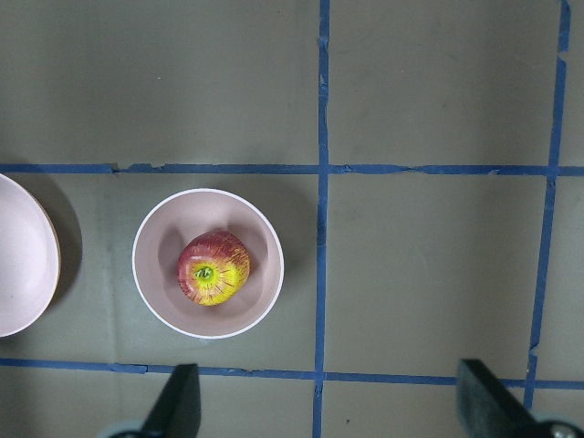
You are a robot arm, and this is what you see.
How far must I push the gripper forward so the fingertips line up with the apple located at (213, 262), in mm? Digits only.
244
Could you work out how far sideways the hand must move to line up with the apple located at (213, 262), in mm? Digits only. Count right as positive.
-89
